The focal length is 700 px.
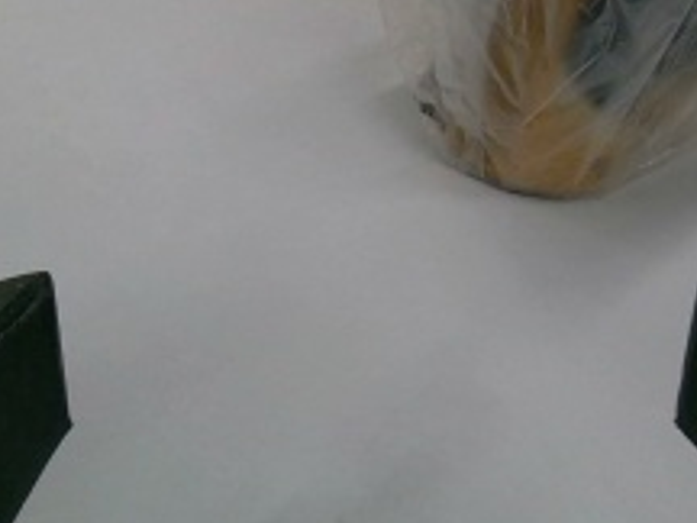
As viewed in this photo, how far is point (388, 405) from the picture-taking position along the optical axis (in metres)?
0.179

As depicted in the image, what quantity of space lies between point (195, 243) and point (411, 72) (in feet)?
0.344

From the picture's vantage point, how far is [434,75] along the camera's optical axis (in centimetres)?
24.9

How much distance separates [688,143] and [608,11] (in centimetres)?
10.1

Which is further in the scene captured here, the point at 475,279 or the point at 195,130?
the point at 195,130

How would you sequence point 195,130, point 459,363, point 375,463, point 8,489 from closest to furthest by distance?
point 8,489
point 375,463
point 459,363
point 195,130

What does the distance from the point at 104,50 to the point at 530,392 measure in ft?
0.752

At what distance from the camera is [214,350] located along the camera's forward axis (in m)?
0.184

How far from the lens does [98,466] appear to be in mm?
154

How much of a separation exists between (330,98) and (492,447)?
0.169 m

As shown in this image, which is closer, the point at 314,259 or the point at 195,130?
the point at 314,259

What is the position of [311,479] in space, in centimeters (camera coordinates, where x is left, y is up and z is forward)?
(0.9, -5.0, 16.0)

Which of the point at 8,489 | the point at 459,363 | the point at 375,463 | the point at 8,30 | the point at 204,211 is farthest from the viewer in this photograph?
the point at 8,30

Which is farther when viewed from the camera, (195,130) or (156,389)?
(195,130)

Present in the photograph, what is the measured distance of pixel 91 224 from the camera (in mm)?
216

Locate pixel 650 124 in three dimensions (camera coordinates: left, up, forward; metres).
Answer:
(-0.107, 0.049, 0.256)

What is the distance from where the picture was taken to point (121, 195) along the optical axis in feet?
0.748

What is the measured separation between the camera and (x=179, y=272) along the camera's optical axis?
20.5 cm

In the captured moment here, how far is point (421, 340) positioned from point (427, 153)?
0.097 metres

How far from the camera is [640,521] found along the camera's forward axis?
0.163m

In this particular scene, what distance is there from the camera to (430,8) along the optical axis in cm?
23.7

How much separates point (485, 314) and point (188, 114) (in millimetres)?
141

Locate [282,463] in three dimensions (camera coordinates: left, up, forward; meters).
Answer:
(0.016, -0.047, 0.162)
